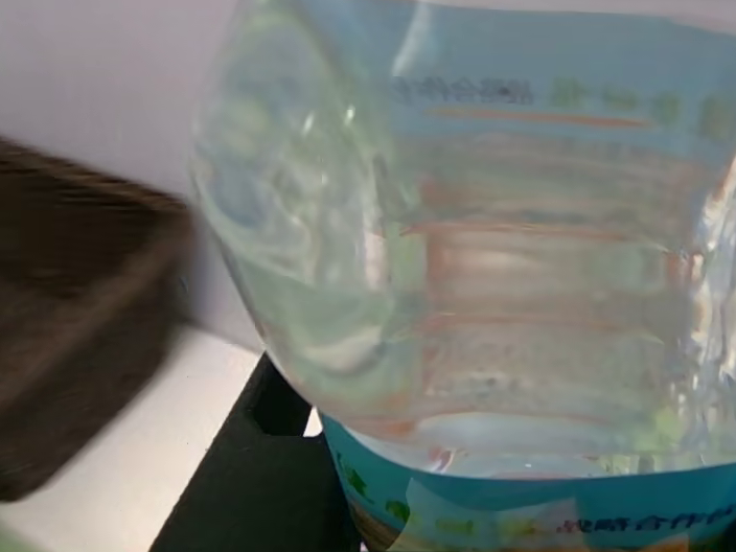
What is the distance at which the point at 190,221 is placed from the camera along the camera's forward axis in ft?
1.334

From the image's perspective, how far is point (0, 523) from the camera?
1.234 ft

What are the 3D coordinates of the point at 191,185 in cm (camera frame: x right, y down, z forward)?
(-9.8, -5.2, 40.4)

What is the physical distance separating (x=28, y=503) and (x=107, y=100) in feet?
0.725

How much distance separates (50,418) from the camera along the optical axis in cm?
35.7

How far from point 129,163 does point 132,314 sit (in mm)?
102

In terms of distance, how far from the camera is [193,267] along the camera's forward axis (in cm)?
44.8

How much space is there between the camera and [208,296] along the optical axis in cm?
46.0

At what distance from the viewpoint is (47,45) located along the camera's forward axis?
0.402 m

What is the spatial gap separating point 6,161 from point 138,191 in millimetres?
107

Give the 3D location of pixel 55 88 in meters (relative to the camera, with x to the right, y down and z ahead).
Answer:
(-0.179, -0.110, 0.420)

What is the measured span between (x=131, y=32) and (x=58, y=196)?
138mm

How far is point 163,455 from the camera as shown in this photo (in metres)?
0.415

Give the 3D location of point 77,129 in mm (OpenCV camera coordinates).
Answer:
(-171, -88, 431)

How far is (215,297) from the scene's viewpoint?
0.456 metres

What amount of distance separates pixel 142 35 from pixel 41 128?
0.436ft

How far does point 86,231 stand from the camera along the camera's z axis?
0.452m
